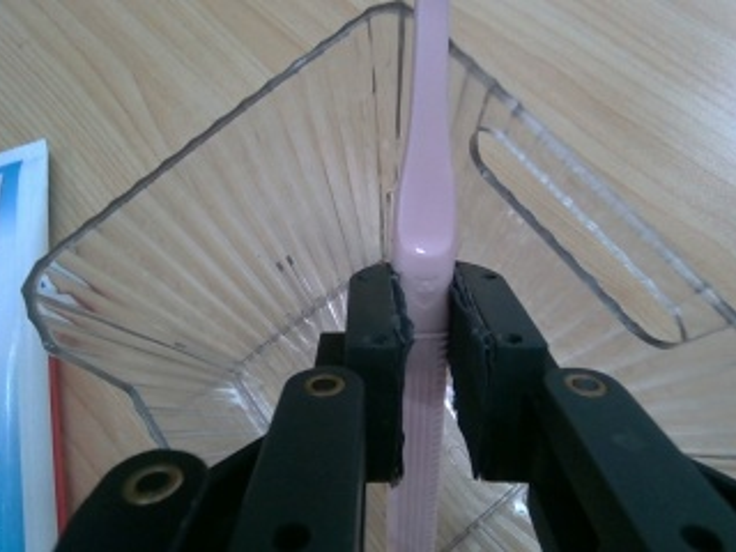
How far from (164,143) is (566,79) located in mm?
184

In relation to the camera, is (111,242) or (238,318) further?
(238,318)

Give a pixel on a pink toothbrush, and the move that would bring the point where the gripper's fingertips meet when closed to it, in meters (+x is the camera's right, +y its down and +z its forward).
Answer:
(424, 182), offset (-0.001, -0.024, -0.020)

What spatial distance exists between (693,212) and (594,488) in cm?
19.1

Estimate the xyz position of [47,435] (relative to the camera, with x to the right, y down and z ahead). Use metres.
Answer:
(-0.108, 0.054, 0.170)

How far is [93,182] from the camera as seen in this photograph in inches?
8.64

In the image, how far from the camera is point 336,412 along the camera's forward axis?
65mm

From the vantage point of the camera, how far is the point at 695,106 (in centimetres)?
21.8

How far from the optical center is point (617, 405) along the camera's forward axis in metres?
0.065

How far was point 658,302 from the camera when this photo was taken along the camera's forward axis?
0.191 m

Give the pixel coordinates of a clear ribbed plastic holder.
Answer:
(235, 242)

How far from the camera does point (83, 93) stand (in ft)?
0.770

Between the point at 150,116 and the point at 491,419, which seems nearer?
the point at 491,419

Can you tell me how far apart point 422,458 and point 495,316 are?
4.4cm

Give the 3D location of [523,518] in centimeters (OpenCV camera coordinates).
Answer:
(5.3, 8.3, 16.9)

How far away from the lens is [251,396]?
18.7cm

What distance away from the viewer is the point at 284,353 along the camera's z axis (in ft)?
0.627

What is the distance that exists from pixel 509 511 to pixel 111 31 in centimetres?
27.7

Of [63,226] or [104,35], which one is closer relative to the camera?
[63,226]
